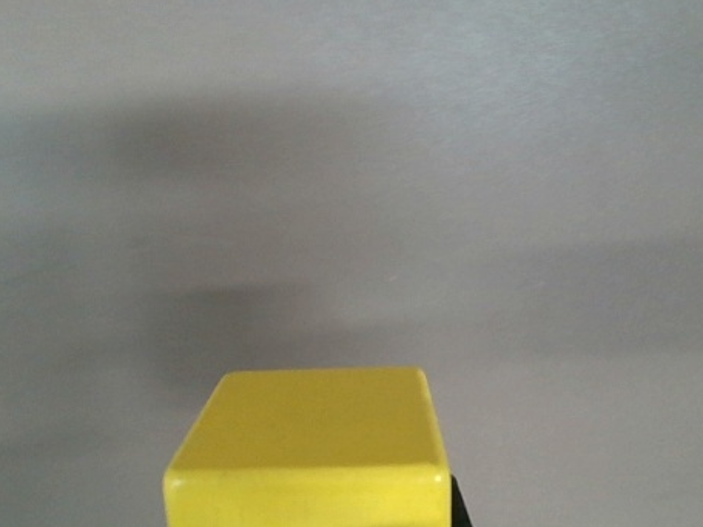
Question: How far is the surface at x=438, y=452 from me, looking through this camera (metres)?
Answer: 0.108

Question: distance camera the surface at x=36, y=76
Report lengths in metres.
Answer: 0.234

Question: Estimate depth: the surface at x=361, y=99. Report lengths in metres.
Answer: 0.238

